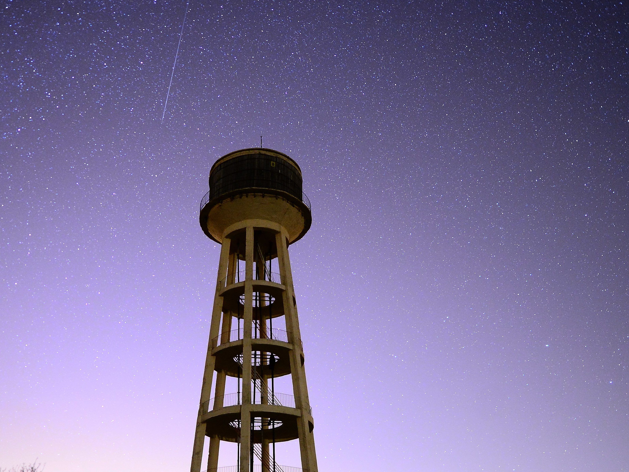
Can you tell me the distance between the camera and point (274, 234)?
1570 inches

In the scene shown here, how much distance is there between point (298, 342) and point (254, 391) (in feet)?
11.0

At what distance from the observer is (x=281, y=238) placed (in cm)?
3966

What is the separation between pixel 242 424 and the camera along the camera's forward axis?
3271 cm

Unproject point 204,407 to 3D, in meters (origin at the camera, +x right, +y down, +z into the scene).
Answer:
(-5.46, 8.50, 34.85)

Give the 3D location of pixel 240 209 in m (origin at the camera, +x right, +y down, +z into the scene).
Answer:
(-4.09, -1.45, 39.24)

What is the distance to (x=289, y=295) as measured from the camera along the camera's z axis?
1486 inches

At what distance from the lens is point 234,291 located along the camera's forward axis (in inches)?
1495

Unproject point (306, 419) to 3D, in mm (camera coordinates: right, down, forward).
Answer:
(-396, 8716, 33786)

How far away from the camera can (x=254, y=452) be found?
120 ft

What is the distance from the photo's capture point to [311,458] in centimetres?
3340

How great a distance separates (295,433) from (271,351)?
442 cm

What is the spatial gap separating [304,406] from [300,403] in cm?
21

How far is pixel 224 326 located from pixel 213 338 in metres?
2.85

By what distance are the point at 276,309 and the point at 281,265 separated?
10.5ft

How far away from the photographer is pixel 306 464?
109ft

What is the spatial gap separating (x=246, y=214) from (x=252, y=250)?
237 cm

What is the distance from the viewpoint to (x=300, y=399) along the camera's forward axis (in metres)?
34.6
